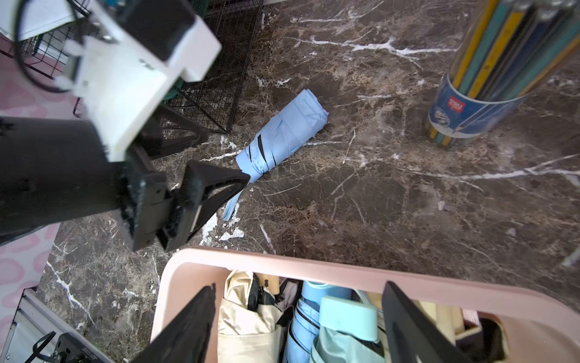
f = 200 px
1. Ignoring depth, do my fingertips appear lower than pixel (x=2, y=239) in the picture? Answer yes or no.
Yes.
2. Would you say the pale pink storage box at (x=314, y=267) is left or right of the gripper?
Right.
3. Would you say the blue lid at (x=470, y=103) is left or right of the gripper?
Right.
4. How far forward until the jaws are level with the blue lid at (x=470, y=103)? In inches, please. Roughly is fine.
Around 5 inches.
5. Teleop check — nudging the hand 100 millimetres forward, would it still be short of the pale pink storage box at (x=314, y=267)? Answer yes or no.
No.
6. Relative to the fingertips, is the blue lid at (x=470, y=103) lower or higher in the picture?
Higher.
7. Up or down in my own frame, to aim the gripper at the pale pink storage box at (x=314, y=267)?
Down.
